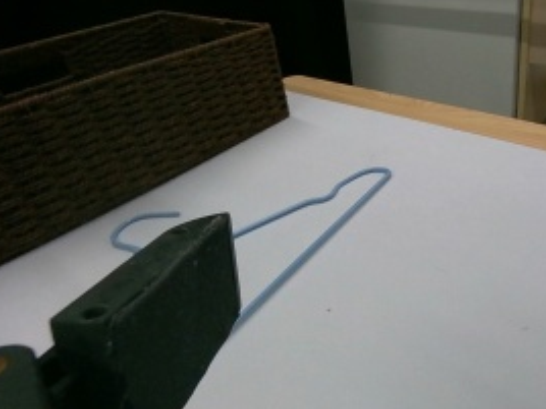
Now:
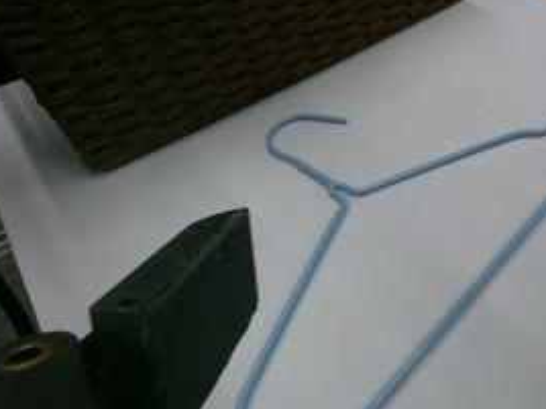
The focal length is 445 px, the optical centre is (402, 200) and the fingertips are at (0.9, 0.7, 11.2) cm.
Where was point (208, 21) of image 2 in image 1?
[55, 153]
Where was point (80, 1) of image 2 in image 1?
out of view
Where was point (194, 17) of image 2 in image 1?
[42, 152]
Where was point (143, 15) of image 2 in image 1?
out of view
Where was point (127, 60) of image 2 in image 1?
out of view
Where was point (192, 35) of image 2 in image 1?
[41, 165]
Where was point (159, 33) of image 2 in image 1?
[11, 166]
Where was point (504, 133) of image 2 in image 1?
[296, 202]
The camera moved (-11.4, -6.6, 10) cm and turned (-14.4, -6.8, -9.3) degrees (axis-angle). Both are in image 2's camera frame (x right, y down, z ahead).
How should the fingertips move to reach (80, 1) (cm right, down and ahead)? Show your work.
Same point in image 1: out of view, so can't triangulate
Depth by eye ≈ 25.1 cm
Right of the camera ≈ -18.4 cm
Down from the camera ≈ -11.4 cm
Offset = (right, down, depth) - fingertips = (-18.4, -11.4, 25.1) - (0.9, 0.7, 11.2) = (-19.3, -12.1, 13.9) cm
Between the fingers? no
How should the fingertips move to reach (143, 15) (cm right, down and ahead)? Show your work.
Same point in image 1: out of view, so can't triangulate
Depth by eye ≈ 27.4 cm
Right of the camera ≈ -16.1 cm
Down from the camera ≈ -11.6 cm
Offset = (right, down, depth) - fingertips = (-16.1, -11.6, 27.4) - (0.9, 0.7, 11.2) = (-17.0, -12.3, 16.2) cm
Between the fingers? no
